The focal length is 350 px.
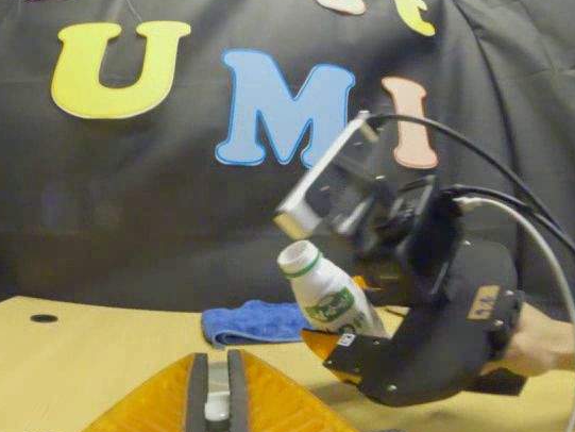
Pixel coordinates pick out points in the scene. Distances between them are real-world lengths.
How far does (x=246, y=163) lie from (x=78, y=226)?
16.51 inches

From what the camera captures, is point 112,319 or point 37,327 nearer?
point 37,327

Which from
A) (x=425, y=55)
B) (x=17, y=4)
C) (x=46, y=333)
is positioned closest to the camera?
(x=46, y=333)

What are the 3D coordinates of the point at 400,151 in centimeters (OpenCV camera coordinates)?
(31.8, -19.6, 90.1)

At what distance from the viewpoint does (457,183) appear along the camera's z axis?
95.1 cm

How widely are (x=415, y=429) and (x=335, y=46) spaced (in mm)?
992

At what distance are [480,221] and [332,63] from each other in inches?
26.93

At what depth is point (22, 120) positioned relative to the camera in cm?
59.6

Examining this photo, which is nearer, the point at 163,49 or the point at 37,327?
the point at 37,327

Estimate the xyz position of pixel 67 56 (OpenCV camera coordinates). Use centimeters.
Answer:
(-52.1, -45.4, 63.0)

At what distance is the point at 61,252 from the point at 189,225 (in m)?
0.31

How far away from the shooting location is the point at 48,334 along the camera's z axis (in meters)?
0.46

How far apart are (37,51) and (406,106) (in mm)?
1034

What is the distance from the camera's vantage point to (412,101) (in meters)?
0.93

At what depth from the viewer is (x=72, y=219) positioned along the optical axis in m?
0.66

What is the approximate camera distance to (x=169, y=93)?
2.361 feet

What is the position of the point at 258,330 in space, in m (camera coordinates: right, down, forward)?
(-0.044, 0.231, 0.579)

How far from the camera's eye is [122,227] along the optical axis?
69.4 cm

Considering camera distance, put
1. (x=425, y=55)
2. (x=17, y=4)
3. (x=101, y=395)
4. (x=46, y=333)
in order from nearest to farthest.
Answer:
(x=101, y=395)
(x=46, y=333)
(x=17, y=4)
(x=425, y=55)

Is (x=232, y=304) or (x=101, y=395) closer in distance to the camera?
(x=101, y=395)

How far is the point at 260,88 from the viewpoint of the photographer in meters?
0.79

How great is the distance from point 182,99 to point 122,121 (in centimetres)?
15.1

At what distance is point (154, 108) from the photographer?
0.71 metres
